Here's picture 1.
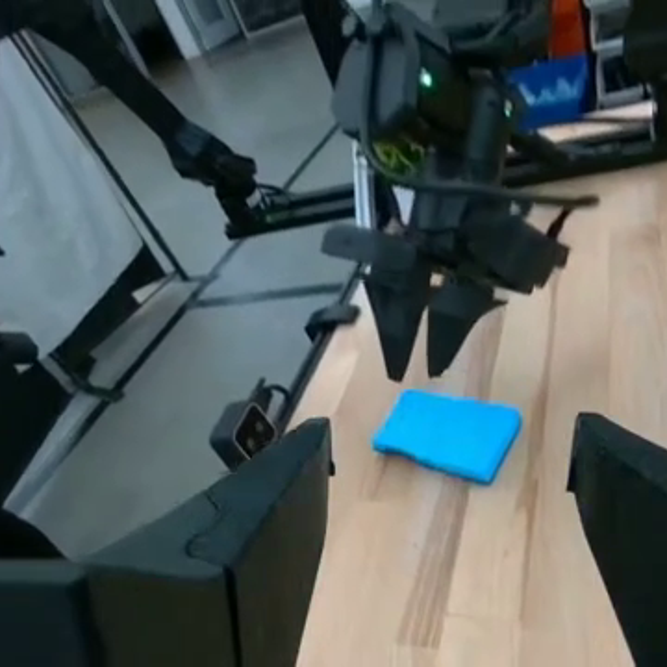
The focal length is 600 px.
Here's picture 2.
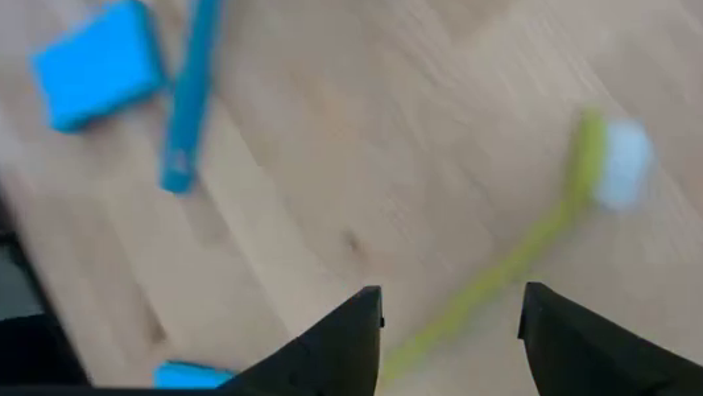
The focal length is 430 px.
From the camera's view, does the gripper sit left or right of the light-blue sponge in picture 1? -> left
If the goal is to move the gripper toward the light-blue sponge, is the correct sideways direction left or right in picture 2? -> left
